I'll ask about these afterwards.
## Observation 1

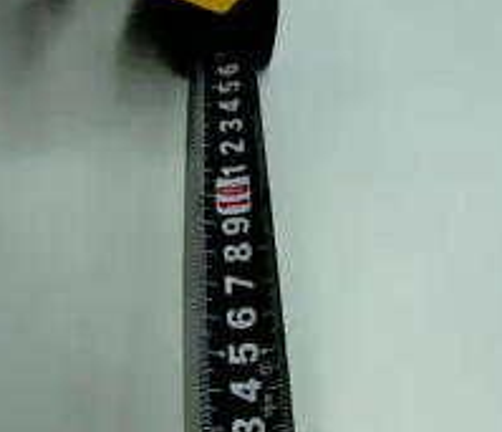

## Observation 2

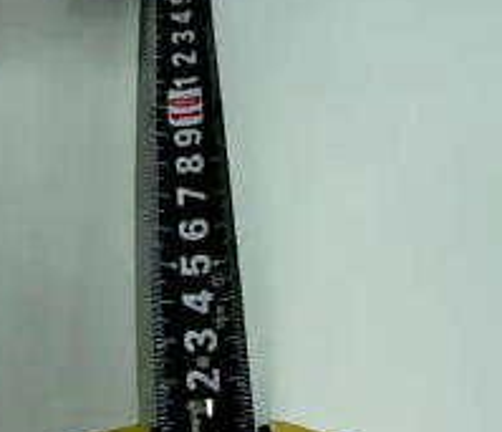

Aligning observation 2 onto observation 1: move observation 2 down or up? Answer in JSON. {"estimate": "down"}
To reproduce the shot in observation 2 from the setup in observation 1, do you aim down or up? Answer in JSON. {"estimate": "down"}
